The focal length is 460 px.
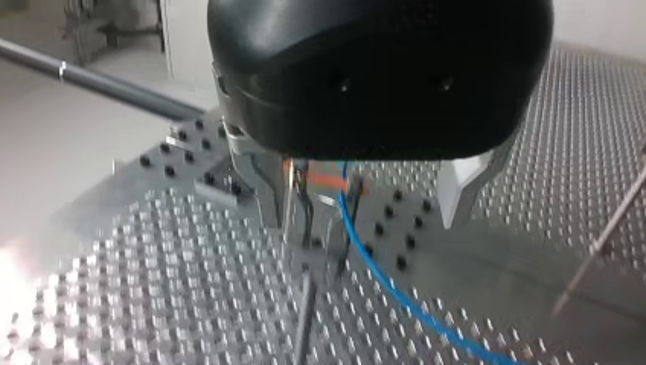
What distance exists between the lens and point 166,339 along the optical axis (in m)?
0.32

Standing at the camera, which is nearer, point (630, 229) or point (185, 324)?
point (185, 324)

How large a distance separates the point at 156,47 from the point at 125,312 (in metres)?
2.30

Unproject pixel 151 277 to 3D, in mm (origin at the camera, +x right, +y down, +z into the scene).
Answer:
(-137, 62, 359)

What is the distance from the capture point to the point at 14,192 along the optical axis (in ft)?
4.80

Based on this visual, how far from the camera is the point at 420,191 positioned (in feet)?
1.60

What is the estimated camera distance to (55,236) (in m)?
0.38

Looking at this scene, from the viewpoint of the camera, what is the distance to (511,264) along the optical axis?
1.370 feet

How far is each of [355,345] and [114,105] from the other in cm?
188.5

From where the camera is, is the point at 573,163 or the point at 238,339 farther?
the point at 573,163

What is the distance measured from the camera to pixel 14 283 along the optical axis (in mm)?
339

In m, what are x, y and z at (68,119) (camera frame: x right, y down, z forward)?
(-1.004, -0.302, 1.802)

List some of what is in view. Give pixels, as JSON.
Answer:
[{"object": "blue cable", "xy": [381, 276]}]

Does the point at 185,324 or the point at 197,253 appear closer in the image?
the point at 185,324

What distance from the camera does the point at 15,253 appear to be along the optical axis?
1.184ft

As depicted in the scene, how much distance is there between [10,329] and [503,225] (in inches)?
16.51

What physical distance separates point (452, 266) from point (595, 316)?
120 mm

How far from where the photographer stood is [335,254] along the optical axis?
0.746 ft
